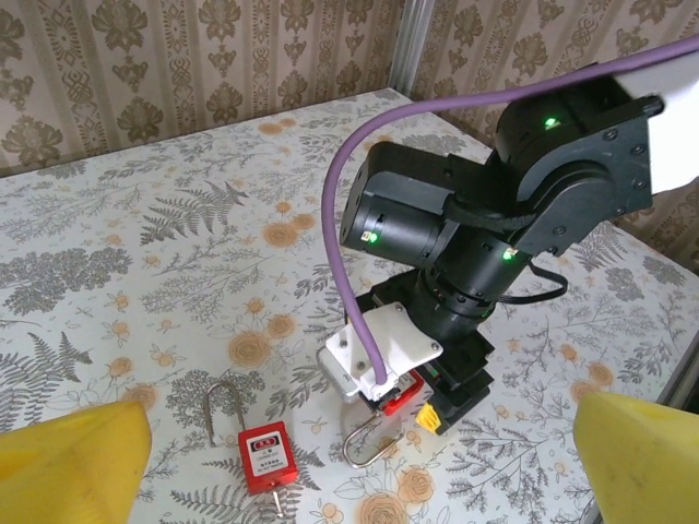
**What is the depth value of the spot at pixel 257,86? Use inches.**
29.3

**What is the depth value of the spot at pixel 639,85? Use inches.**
8.1

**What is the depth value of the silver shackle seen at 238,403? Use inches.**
14.9

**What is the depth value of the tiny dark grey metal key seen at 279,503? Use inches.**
13.0

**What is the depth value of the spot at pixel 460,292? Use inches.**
11.4

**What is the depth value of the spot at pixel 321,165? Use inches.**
26.6

